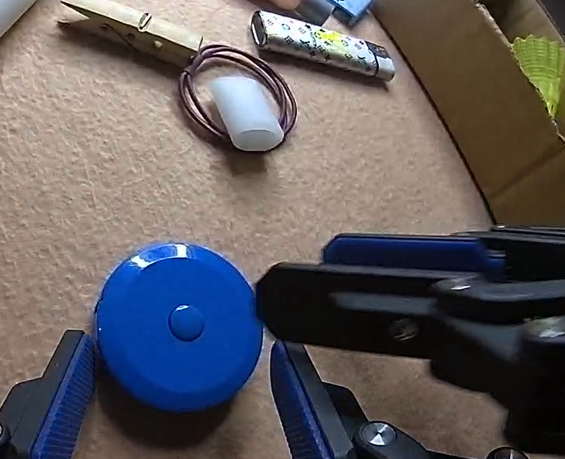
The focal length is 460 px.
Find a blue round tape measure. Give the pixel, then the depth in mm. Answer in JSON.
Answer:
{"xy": [181, 324], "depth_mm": 118}

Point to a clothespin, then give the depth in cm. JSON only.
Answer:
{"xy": [128, 27], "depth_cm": 15.8}

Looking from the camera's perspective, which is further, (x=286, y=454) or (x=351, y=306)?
(x=286, y=454)

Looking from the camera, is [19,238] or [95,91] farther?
[95,91]

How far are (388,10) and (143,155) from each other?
0.194 metres

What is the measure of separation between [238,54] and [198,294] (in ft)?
0.378

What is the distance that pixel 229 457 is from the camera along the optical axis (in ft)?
0.418

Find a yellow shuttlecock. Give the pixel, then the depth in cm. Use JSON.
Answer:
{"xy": [542, 70], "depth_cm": 28.7}

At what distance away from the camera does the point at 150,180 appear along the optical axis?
0.150 meters

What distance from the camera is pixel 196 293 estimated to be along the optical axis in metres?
0.124

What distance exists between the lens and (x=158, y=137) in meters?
0.158

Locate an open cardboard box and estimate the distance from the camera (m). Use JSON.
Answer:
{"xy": [481, 70], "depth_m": 0.222}

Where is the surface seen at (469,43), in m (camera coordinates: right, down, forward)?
(0.105, -0.097, 0.223)

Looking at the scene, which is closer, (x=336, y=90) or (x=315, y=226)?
(x=315, y=226)

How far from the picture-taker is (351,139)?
208mm

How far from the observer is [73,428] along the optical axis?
0.091m

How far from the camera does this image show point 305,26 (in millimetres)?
211

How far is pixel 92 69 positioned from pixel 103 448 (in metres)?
0.132

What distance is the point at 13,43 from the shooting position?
0.467ft

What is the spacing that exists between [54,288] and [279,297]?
65mm

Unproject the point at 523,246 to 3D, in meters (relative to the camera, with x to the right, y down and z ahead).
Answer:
(0.076, 0.005, 0.131)

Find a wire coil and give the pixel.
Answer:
(241, 99)
